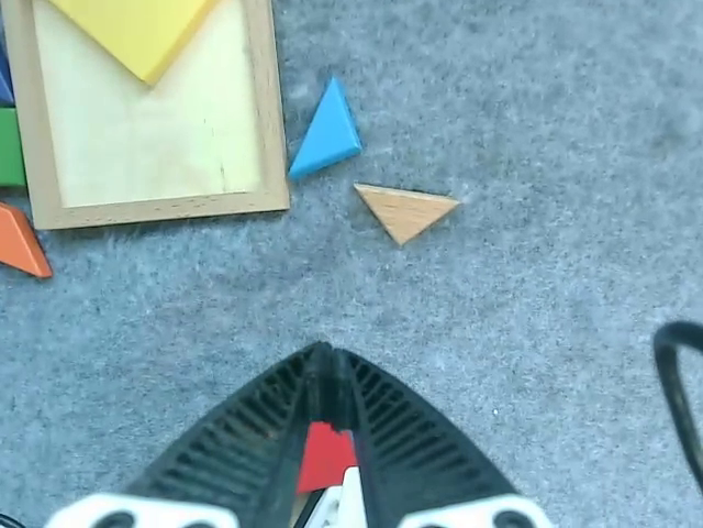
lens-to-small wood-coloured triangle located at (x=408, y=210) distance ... 21.8 centimetres
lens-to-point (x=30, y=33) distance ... 22.0 centimetres
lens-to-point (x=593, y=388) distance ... 23.1 centimetres
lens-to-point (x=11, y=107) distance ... 22.3 centimetres
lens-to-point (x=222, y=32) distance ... 21.8 centimetres
